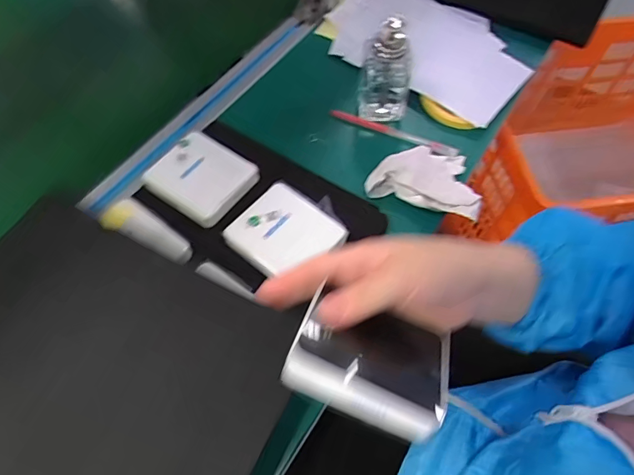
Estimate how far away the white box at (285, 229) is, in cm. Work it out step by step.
Edge pixels: (315, 204), (254, 266)
Real size parallel to the image plane ≈ 8.7 cm
Apparent size = √((315 - 254)² + (266 - 204)²) = 87 px
Focal length ≈ 440 px
Distance = focal length × real size / apparent size = 440 × 8.7 / 87 = 44.0 cm
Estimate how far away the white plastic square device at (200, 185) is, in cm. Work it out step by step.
Edge pixels: (167, 153), (238, 201)
Real size parallel to the image plane ≈ 9.3 cm
Apparent size = √((238 - 167)² + (201 - 153)²) = 86 px
Distance = focal length × real size / apparent size = 440 × 9.3 / 86 = 47.6 cm
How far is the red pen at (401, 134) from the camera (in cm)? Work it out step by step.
Edge pixels: (330, 111), (457, 154)
Real size parallel to the image plane ≈ 16.4 cm
Apparent size = √((457 - 330)² + (154 - 111)²) = 134 px
Distance = focal length × real size / apparent size = 440 × 16.4 / 134 = 53.9 cm
